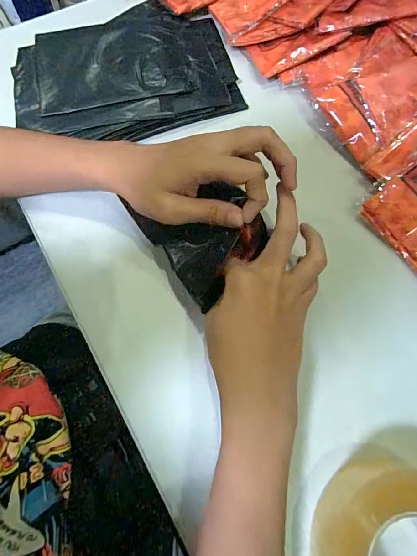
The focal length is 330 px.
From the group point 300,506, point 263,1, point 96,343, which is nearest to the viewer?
point 300,506

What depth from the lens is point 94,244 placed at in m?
0.36

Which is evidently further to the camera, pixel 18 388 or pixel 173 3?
pixel 173 3

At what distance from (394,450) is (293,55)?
1.482 ft

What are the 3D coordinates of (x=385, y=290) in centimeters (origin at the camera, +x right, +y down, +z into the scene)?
(18.8, 1.0, 34.5)

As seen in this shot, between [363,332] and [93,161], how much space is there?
1.011ft

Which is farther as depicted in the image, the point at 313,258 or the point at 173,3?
the point at 173,3

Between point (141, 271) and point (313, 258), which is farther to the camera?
point (141, 271)

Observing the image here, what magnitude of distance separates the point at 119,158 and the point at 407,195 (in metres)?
0.30

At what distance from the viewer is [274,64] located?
393mm

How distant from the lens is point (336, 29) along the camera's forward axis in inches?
14.11

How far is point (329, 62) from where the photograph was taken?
0.37 m

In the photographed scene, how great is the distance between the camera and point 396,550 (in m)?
0.29

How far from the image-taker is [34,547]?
281mm

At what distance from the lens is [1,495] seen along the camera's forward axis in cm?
31.9

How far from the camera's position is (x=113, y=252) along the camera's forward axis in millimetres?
358

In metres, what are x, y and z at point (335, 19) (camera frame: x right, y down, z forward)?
(0.162, -0.332, 0.360)

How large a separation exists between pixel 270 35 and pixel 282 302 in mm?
373

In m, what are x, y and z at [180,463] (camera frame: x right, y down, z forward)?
(-0.020, 0.144, 0.303)

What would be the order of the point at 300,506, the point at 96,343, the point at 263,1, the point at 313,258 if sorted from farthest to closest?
the point at 263,1
the point at 96,343
the point at 300,506
the point at 313,258

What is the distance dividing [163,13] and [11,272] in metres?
0.97

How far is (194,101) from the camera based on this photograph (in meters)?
0.37

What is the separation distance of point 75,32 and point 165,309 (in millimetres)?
374
